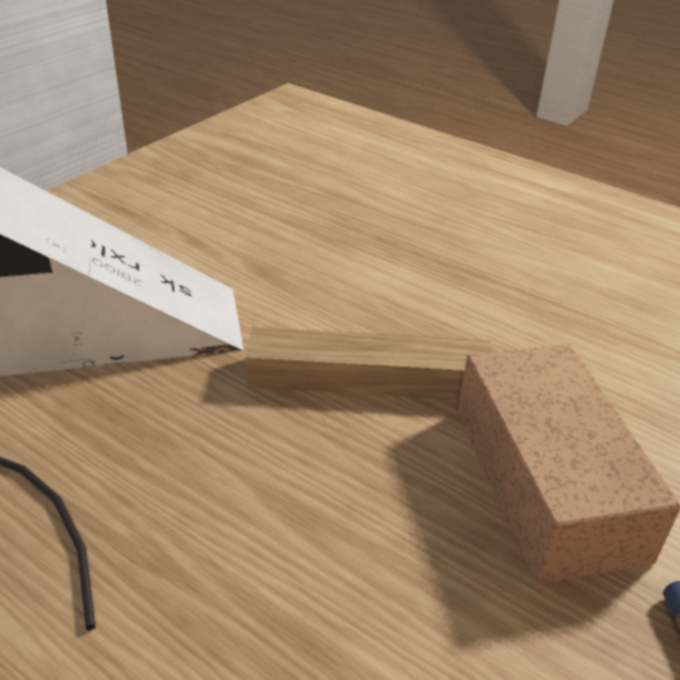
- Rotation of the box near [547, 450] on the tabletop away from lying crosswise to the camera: 78°
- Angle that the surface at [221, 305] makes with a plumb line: 52°
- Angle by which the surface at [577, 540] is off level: 90°
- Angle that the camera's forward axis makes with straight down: 51°
